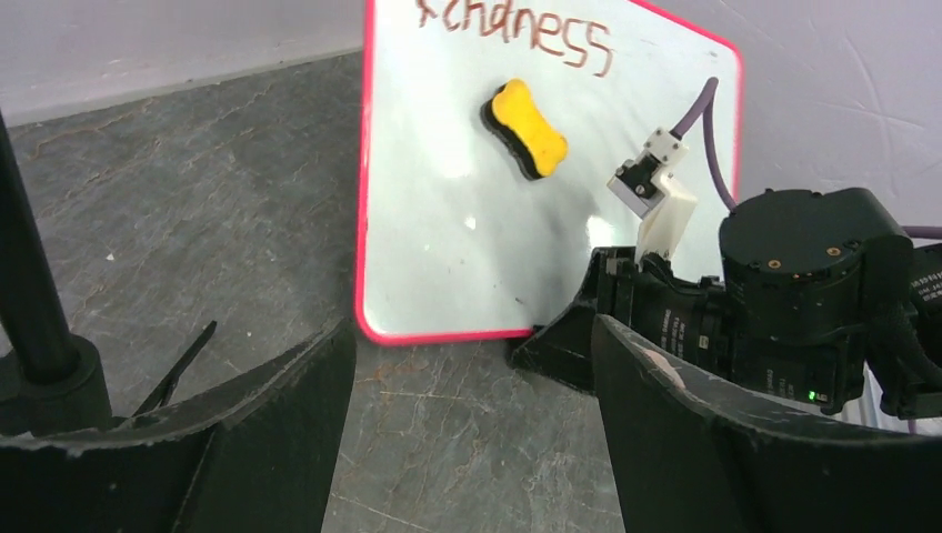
Input: fingertips to the writing located at (563, 38), forward component along the tool axis only in cm?
Output: 30.7 centimeters
Input: quick check: the writing located at (563, 38) left or right of the tool tip
Output: Right
